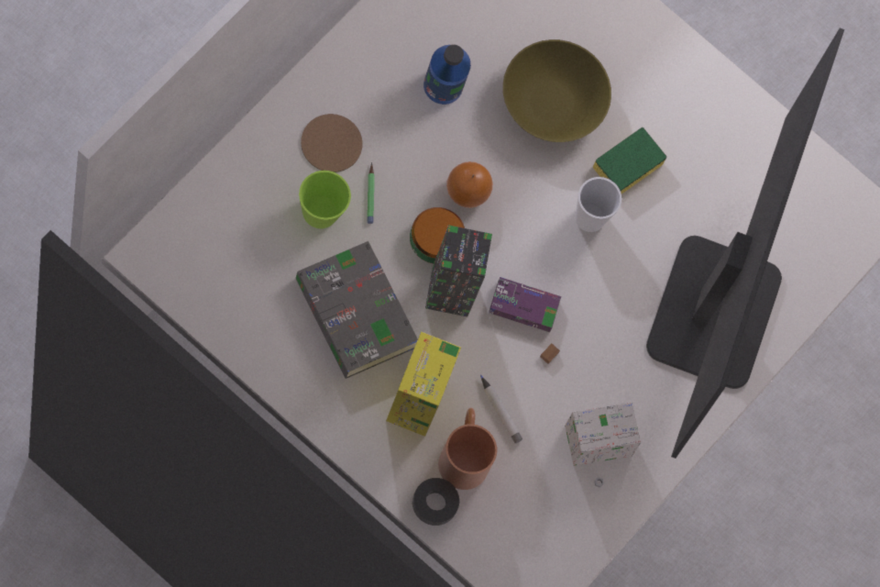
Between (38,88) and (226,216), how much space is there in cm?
100.6

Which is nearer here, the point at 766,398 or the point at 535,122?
the point at 535,122

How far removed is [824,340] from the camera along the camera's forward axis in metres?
6.392

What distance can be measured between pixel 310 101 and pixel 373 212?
210 millimetres

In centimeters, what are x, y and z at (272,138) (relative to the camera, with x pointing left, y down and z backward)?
(26.3, -24.4, -551.4)

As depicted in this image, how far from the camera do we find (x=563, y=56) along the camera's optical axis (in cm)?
559.2

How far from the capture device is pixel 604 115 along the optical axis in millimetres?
5540

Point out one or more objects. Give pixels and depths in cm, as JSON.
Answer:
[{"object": "bottle", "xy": [446, 74], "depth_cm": 547.2}, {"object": "pencil", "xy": [370, 195], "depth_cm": 549.4}]

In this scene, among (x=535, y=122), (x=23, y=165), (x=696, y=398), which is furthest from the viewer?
(x=23, y=165)

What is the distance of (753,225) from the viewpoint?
535.4 centimetres

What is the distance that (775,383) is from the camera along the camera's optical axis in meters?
6.354

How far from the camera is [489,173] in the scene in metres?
5.491

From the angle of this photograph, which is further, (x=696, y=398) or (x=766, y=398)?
(x=766, y=398)

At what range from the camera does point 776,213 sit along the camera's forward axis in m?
5.048

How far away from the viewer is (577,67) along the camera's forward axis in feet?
18.358

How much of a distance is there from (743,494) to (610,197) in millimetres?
976

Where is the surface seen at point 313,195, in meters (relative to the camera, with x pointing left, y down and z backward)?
(0.197, -0.153, -5.485)

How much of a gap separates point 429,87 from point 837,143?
123.9 cm
